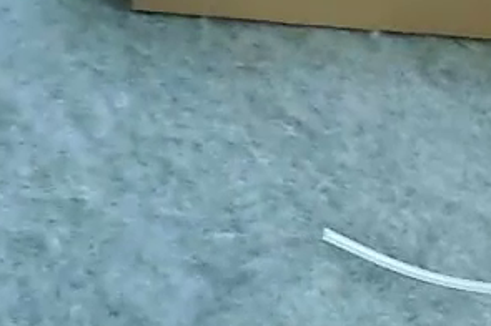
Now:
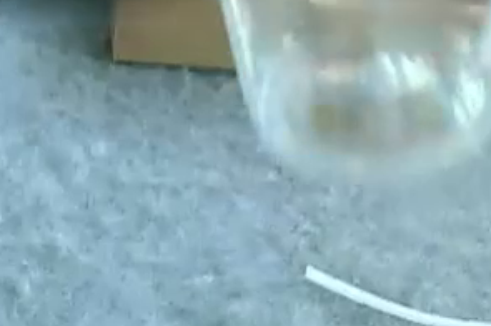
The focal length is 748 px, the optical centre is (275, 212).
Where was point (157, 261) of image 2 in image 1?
[179, 216]
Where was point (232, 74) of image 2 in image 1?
[247, 23]
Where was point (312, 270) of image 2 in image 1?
[328, 231]
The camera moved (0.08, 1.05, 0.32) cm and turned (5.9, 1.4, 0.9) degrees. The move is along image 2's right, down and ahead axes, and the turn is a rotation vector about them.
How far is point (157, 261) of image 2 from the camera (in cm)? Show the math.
Same point in image 1: (179, 216)
Lens distortion: small
Without the rotation = (179, 216) rotated by (-5.9, -1.4, -0.9) degrees = (160, 295)
Parallax in y = 295 - 261 = 34 px
Pixels from centre = 295 - 212 = 83 px
Depth = (focal length · move down - pixels from centre · move ahead) / parallax = (748 · 1.05 - 83 · 0.32) / 34 = (785.4 - 26.56) / 34 = 758.84 / 34 = 22.3 cm
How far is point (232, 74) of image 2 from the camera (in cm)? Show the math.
Same point in image 1: (247, 23)
Lens distortion: small
Without the rotation = (247, 23) rotated by (-5.9, -1.4, -0.9) degrees = (227, 104)
Parallax in y = 104 - 74 = 30 px
Pixels from centre = 104 - 212 = -108 px
Depth = (focal length · move down - pixels from centre · move ahead) / parallax = (748 · 1.05 - (-108) · 0.32) / 30 = (785.4 - (-34.56)) / 30 = 819.96 / 30 = 27.3 cm
